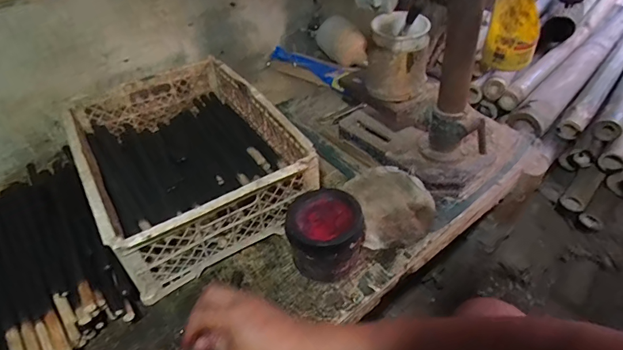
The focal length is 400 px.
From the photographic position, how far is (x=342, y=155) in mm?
797

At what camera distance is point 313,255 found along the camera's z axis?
54.2cm

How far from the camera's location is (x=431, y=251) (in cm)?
64.5

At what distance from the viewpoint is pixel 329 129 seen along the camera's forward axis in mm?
850

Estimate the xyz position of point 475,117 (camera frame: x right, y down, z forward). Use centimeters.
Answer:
(26.5, -9.3, 64.8)

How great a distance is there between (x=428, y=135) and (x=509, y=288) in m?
0.650

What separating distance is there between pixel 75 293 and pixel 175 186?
0.216m

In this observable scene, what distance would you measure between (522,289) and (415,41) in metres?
0.836

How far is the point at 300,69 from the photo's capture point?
103.2 cm

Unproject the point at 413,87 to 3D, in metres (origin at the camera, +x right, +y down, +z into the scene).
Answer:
(0.172, -0.147, 0.676)

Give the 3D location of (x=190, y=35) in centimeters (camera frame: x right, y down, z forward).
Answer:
(-27.8, -31.9, 91.7)

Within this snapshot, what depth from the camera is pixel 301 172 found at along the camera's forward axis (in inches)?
24.02

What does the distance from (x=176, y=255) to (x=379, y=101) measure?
0.411 meters

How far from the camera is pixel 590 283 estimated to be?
1089 mm

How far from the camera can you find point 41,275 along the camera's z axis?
54.6 cm

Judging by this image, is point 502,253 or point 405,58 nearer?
point 405,58

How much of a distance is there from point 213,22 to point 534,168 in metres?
0.753

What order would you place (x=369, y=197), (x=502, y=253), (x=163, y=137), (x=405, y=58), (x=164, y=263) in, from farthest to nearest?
1. (x=502, y=253)
2. (x=163, y=137)
3. (x=369, y=197)
4. (x=405, y=58)
5. (x=164, y=263)

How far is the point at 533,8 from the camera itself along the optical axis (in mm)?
737

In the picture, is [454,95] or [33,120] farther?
[33,120]

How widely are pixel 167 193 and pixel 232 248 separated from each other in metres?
0.149

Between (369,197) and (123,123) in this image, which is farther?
(123,123)

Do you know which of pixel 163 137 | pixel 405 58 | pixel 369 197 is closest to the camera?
pixel 405 58
